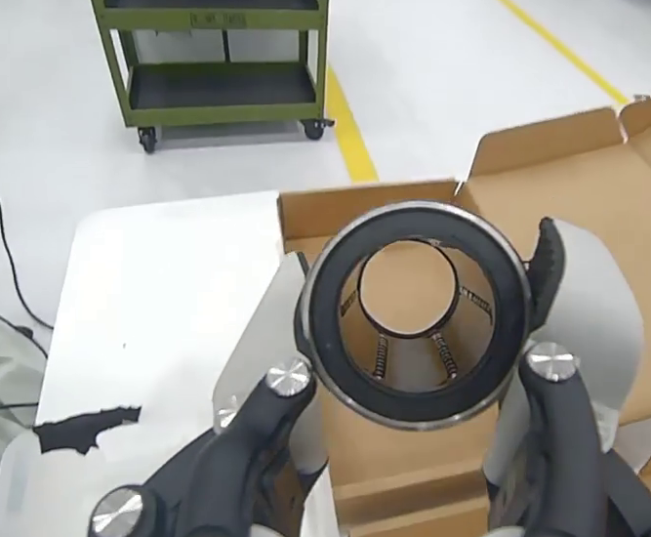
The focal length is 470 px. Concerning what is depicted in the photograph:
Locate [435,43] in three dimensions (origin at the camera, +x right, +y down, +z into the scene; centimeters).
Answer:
(55.9, -118.0, 237.6)

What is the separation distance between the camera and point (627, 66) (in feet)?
7.714

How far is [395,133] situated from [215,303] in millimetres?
1463

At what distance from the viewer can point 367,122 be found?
1849 millimetres

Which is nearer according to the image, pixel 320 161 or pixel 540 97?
pixel 320 161

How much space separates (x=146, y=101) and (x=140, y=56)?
24.4 cm

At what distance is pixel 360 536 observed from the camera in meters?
0.300

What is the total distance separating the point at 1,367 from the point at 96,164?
1062mm

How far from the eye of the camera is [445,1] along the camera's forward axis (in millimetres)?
2785

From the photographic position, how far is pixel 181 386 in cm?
44.8

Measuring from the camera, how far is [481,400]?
0.329ft

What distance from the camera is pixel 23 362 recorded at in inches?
30.34

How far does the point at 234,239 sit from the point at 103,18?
117.0 cm

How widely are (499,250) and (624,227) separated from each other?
41.3cm

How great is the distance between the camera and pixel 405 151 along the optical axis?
5.681 ft

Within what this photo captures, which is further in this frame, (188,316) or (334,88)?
(334,88)

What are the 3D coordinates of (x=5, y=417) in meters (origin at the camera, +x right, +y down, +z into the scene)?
(-0.446, 0.209, 0.714)

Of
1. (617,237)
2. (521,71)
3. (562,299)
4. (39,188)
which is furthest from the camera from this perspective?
(521,71)

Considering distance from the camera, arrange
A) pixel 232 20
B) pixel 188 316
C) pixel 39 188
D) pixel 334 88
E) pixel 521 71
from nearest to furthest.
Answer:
pixel 188 316 → pixel 232 20 → pixel 39 188 → pixel 334 88 → pixel 521 71

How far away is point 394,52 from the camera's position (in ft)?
7.451

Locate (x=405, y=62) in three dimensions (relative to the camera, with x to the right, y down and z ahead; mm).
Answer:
(367, -982, 2198)

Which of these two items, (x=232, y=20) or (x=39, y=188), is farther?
(x=39, y=188)

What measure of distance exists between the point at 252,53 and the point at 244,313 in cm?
152.4
